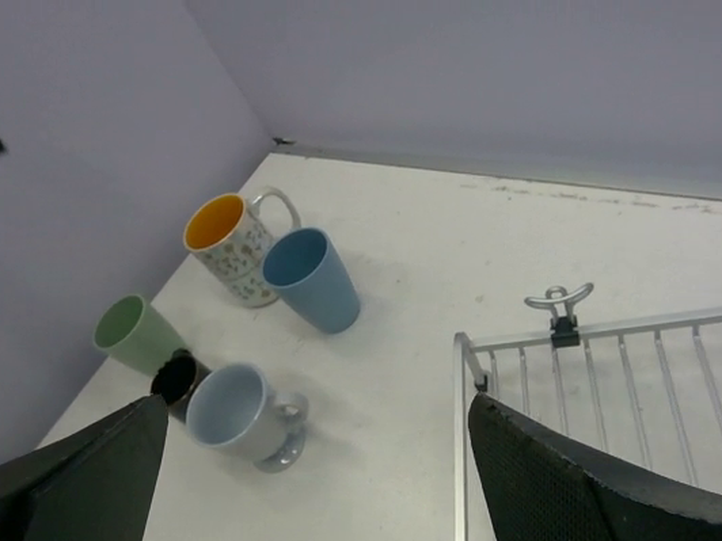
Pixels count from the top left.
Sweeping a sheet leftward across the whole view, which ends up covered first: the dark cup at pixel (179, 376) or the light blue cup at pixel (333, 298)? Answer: the light blue cup
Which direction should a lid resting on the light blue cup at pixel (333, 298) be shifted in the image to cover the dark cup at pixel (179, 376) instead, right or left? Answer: left
